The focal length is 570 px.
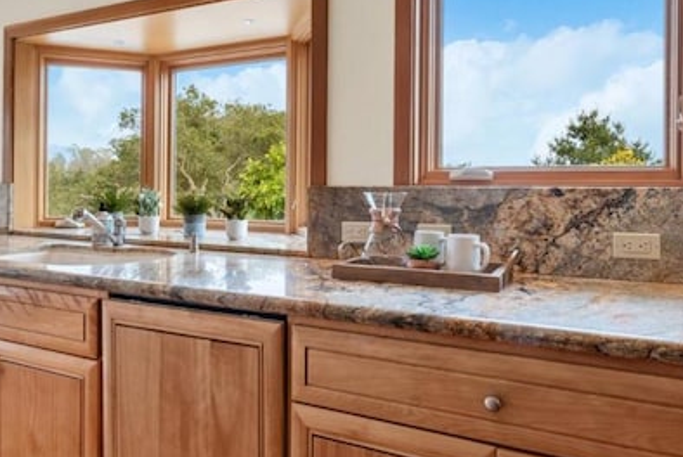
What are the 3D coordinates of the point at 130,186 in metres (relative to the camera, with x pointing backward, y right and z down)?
(-2.91, -1.06, -0.22)

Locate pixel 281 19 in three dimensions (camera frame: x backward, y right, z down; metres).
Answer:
(-2.34, -0.25, -0.88)

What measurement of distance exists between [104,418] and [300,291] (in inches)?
26.8

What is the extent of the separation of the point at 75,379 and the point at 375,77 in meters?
1.27

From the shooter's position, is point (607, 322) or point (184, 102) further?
point (184, 102)

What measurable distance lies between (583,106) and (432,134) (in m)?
0.47

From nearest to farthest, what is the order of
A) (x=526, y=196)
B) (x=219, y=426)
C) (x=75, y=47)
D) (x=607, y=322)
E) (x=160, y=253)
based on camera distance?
(x=607, y=322) < (x=219, y=426) < (x=526, y=196) < (x=160, y=253) < (x=75, y=47)

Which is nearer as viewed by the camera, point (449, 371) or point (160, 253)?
point (449, 371)

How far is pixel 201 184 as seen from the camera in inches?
110

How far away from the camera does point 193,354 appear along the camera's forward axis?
1411 millimetres

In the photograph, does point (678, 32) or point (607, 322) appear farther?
point (678, 32)

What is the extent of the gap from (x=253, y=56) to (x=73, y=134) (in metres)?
1.09

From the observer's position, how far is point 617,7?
162cm

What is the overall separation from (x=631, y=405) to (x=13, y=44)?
306 centimetres

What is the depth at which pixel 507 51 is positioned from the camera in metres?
1.78

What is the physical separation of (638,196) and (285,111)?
59.7 inches

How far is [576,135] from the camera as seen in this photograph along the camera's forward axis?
1684 mm

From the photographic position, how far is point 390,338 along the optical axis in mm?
1167

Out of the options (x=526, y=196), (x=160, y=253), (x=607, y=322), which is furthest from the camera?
(x=160, y=253)

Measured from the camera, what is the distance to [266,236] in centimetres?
245

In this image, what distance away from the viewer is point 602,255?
5.04ft

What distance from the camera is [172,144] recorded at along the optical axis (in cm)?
288

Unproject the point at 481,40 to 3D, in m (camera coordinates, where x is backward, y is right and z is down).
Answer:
(-1.81, 0.46, -0.62)
